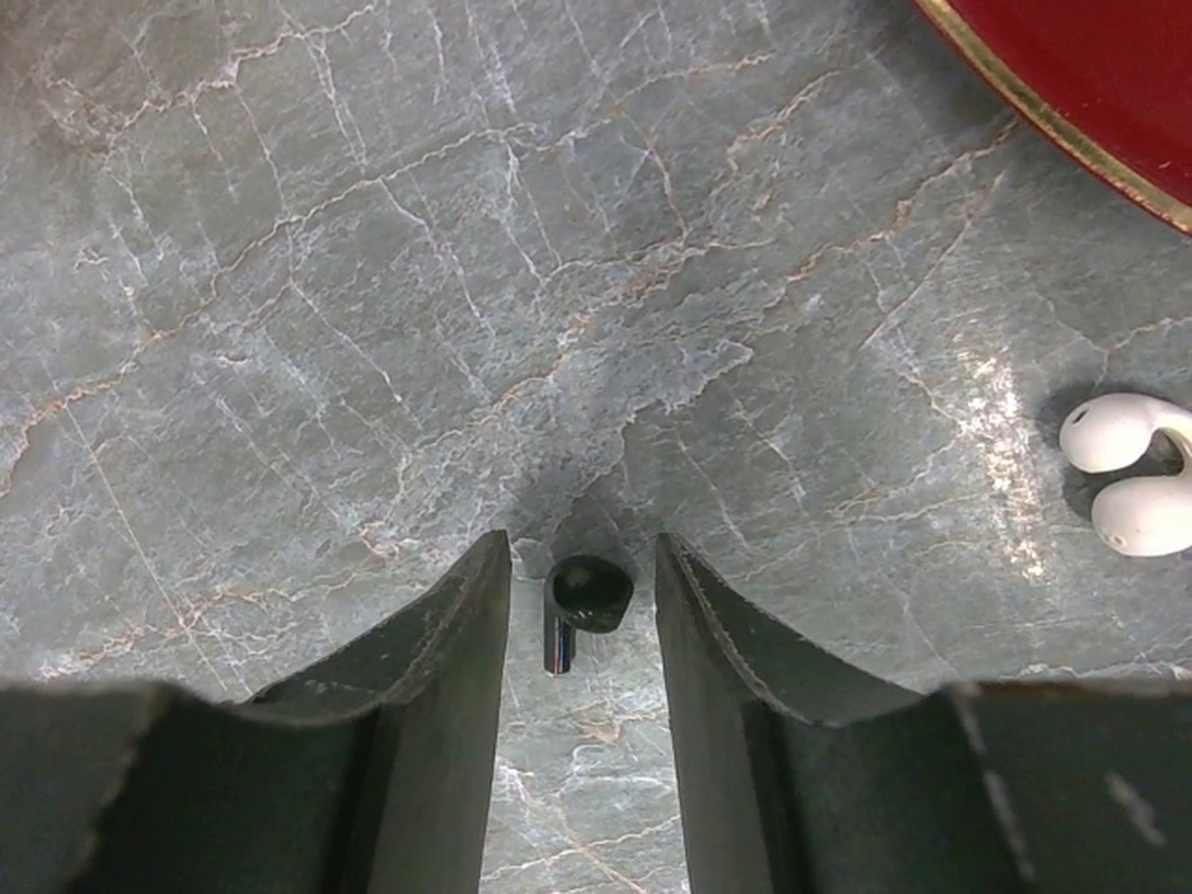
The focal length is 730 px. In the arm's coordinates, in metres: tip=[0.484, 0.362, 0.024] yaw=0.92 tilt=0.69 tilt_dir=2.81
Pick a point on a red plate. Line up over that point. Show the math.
Red plate: at (1099, 69)
Where the gripper would land: (591, 538)
Gap right in the picture ≈ 0.084 m
Gap up in the picture ≈ 0.085 m
Picture right, in the arm's axes = (cos(yaw), sin(yaw)) = (cos(0.92), sin(0.92)) = (0.606, 0.796)
Picture up, in the arm's axes = (-sin(yaw), cos(yaw)) = (-0.796, 0.606)
Move = gap right * picture right + gap up * picture up = 0.084 * (0.606, 0.796) + 0.085 * (-0.796, 0.606) = (-0.017, 0.118) m
Goal = tip + move = (0.484, 0.362) + (-0.017, 0.118) = (0.467, 0.480) m
Length of the move = sqrt((-0.017)^2 + 0.118^2) = 0.119 m
Lined up before moving (within 0.02 m)? 0.119 >= 0.02, so no
